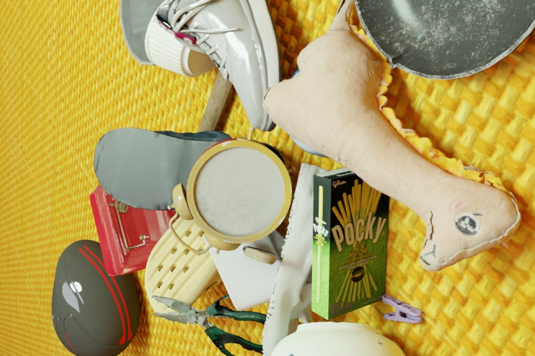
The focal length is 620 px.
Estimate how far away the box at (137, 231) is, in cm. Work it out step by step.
Edge pixels: (109, 195), (110, 275)
Actual span across the line of sight ≈ 13.6 cm
Span in the image = sqrt((110 - 109)^2 + (275 - 195)^2) = 80 px
Depth = focal length * actual span / span in the image = 620 * 13.6 / 80 = 105.4 cm
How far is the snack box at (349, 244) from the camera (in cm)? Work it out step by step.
Edge pixels: (346, 168), (342, 315)
Actual span across the line of sight ≈ 15.0 cm
Span in the image = sqrt((346 - 342)^2 + (315 - 168)^2) = 147 px
Depth = focal length * actual span / span in the image = 620 * 15.0 / 147 = 63.3 cm
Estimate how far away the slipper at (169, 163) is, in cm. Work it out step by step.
Edge pixels: (103, 135), (228, 139)
Actual span across the line of sight ≈ 16.8 cm
Span in the image = sqrt((228 - 103)^2 + (139 - 135)^2) = 125 px
Depth = focal length * actual span / span in the image = 620 * 16.8 / 125 = 83.3 cm
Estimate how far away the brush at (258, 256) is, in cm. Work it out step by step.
Edge pixels: (243, 250), (277, 260)
Actual span across the line of sight ≈ 4.0 cm
Span in the image = sqrt((277 - 243)^2 + (260 - 250)^2) = 35 px
Depth = focal length * actual span / span in the image = 620 * 4.0 / 35 = 70.9 cm
